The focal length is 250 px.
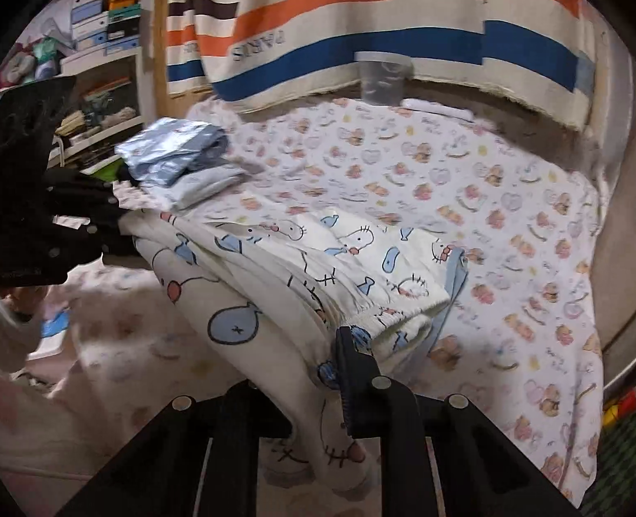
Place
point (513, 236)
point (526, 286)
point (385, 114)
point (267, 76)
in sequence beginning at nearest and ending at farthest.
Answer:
point (526, 286), point (513, 236), point (385, 114), point (267, 76)

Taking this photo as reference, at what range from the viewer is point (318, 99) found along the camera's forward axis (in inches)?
18.27

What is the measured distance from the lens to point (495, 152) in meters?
0.308

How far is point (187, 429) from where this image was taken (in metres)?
0.054

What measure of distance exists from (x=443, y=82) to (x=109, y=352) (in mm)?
609

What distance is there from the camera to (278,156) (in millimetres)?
531

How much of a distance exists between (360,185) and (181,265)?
384 millimetres

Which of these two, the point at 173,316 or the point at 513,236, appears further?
the point at 513,236

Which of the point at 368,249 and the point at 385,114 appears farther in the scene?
the point at 385,114

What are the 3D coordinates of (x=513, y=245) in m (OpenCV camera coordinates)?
(0.301, -0.023, 0.304)

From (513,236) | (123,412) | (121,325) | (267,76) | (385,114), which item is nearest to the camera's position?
(123,412)

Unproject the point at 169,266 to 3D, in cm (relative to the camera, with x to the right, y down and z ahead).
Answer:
(-6.6, 0.3, 9.9)

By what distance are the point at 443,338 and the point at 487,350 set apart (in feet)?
0.161

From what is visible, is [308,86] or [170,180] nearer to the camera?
[170,180]

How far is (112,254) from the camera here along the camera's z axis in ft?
0.362

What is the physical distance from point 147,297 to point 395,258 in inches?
10.45

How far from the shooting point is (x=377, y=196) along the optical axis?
0.404m

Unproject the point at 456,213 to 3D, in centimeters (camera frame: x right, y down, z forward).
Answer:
(22.2, -7.4, 35.8)

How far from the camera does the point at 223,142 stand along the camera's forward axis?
414mm

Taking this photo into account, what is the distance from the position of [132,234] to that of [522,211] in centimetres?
46.7

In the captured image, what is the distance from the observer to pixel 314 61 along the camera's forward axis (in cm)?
38.8

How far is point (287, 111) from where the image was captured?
0.510 metres

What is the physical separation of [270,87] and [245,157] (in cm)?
19.7
